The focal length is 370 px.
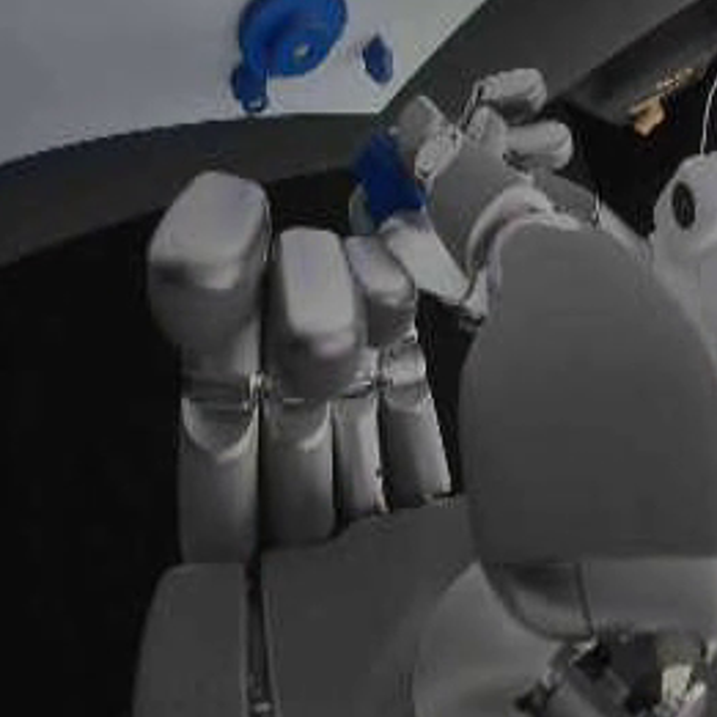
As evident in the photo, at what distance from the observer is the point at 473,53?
0.973 ft

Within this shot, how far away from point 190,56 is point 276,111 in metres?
0.094

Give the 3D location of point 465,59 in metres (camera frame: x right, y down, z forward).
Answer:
(0.097, -0.236, 0.304)

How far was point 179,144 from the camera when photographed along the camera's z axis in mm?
233

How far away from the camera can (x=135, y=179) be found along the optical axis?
243 millimetres

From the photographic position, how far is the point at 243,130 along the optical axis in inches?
10.19

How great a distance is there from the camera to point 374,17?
0.198 metres

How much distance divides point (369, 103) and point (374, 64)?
0.289ft

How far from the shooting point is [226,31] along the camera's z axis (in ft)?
0.523

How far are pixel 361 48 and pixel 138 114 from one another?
0.150m

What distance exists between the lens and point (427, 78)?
12.27 inches

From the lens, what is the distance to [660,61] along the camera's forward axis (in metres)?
0.769

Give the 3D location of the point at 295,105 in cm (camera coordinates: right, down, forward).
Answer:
(-5.4, -15.0, 25.5)

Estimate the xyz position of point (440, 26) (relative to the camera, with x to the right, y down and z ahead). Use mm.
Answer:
(54, -201, 229)

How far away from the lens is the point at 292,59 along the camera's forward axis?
17.1cm

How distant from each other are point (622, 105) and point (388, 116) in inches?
51.25
